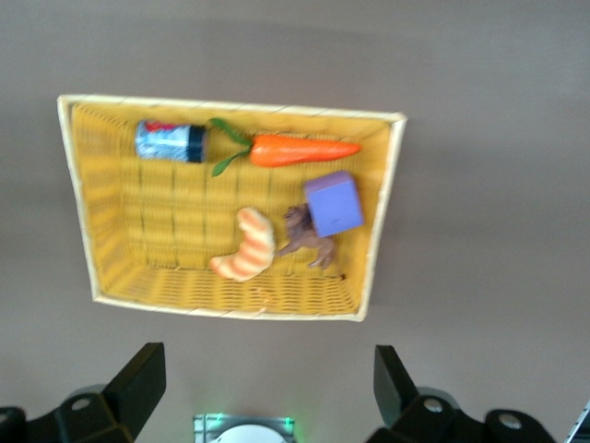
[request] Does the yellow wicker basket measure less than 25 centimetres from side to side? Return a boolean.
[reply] False
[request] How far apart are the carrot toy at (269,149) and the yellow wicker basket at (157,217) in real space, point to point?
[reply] 19.8 centimetres.
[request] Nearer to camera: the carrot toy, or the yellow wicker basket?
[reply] The carrot toy.
